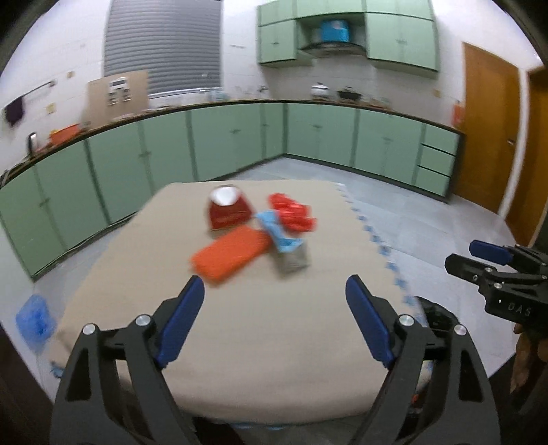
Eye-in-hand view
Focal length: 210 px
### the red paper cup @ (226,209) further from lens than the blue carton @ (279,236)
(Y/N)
Y

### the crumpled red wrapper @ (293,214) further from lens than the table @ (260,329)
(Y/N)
Y

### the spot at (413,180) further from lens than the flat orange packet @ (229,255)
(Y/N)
Y

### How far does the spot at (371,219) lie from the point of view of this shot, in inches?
approximately 55.8 inches

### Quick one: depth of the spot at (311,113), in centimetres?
approximately 222.9 centimetres

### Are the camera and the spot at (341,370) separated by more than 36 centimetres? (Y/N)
N

